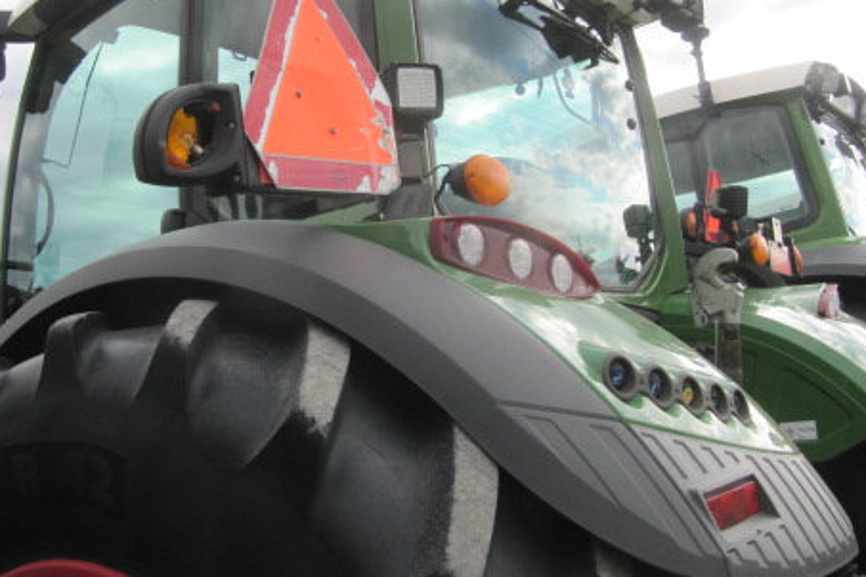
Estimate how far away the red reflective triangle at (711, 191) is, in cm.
291.4
